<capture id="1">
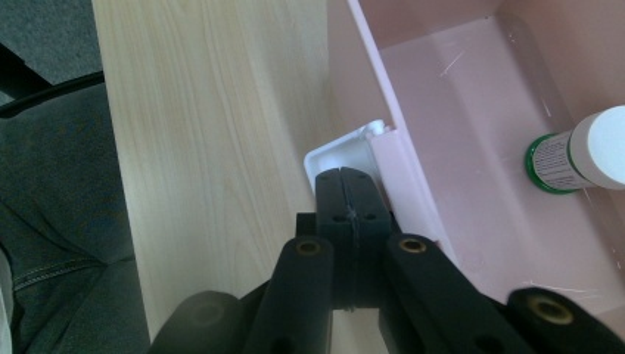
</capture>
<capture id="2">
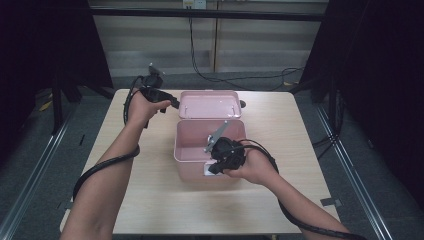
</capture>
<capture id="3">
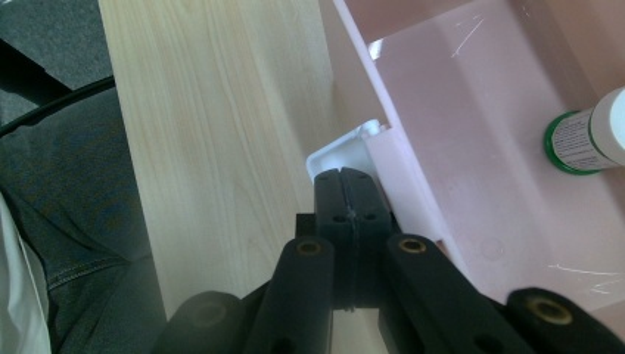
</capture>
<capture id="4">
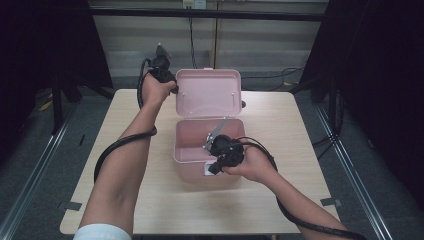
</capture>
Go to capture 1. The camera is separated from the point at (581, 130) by 16.1cm.
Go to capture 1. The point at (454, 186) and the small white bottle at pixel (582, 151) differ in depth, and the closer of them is the small white bottle at pixel (582, 151).
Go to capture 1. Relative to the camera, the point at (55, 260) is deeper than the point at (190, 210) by 8.1cm.
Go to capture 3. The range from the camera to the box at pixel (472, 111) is 20.6cm.
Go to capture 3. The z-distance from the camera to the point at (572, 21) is 20.3cm.
